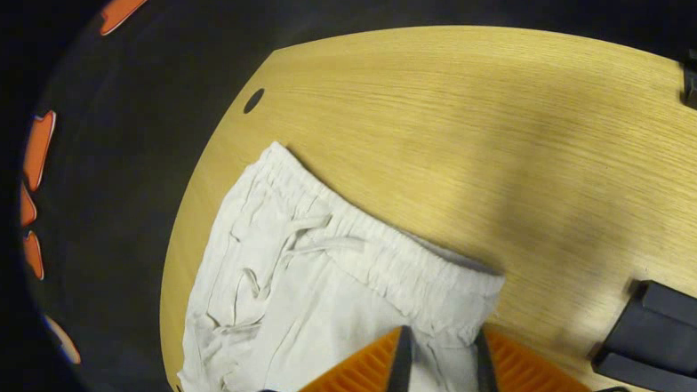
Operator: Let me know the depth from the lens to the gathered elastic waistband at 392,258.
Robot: About 16.1 centimeters from the camera.
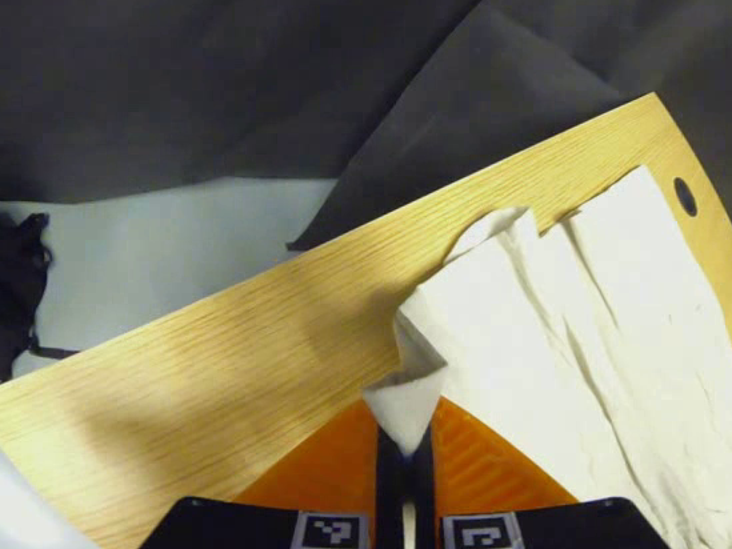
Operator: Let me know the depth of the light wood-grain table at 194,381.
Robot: About 14.9 centimeters from the camera.
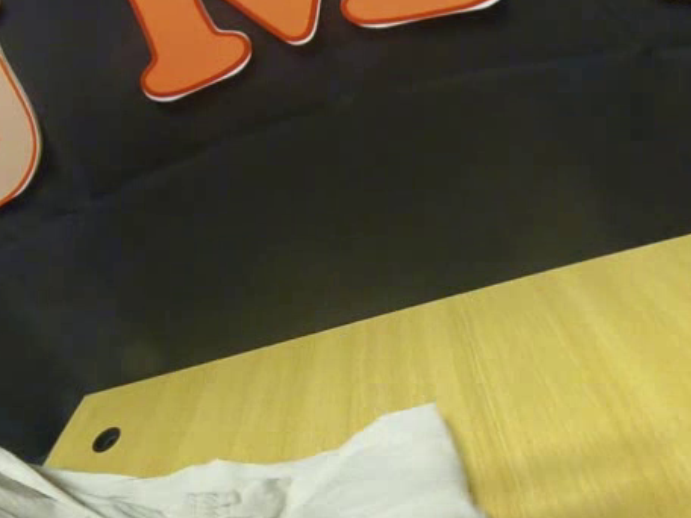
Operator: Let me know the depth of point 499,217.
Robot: About 54.9 centimeters from the camera.
